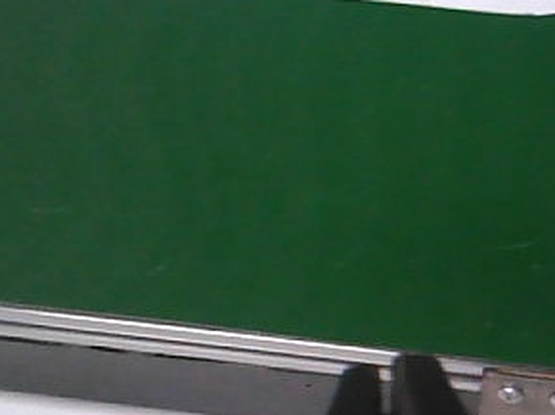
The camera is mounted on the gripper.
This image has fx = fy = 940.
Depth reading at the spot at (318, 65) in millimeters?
about 355 millimeters

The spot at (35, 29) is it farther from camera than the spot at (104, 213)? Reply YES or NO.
YES

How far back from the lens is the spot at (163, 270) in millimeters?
about 312 millimeters

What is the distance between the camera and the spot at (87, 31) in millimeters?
about 375 millimeters

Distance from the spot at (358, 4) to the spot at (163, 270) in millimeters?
about 136 millimeters

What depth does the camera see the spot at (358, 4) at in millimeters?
about 371 millimeters

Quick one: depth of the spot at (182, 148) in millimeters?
about 339 millimeters

